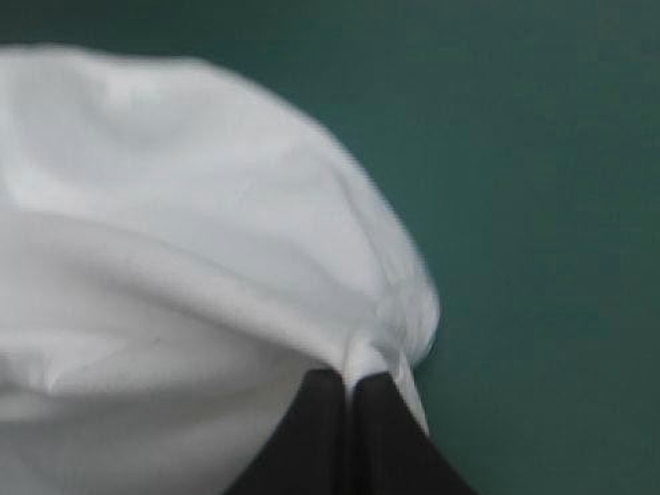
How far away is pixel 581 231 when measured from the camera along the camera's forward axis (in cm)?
39.4

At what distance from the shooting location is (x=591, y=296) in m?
0.39

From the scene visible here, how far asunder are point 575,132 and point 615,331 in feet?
0.41

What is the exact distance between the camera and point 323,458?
8.7 centimetres

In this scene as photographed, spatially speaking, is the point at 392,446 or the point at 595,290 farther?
the point at 595,290

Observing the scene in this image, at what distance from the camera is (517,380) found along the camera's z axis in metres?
0.38

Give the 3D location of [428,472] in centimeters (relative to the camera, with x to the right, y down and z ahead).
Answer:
(1.2, 2.9, 8.4)

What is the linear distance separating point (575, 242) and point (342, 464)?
326 mm

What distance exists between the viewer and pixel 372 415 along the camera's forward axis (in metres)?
0.10

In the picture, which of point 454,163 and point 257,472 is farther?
point 454,163

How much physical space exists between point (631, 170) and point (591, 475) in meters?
0.18

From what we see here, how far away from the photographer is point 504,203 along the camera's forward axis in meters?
0.40

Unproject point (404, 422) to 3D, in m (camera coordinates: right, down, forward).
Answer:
(0.011, 0.026, 0.097)

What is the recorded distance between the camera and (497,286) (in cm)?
39.1

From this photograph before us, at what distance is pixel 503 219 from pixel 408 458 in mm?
331

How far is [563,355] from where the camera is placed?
37.9 cm

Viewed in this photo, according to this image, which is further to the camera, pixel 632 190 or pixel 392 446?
pixel 632 190

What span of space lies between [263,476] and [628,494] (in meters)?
0.34

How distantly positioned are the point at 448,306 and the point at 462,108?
12.8cm

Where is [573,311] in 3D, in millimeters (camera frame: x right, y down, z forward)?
(142, 37, 384)

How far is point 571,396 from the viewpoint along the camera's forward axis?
0.37 metres
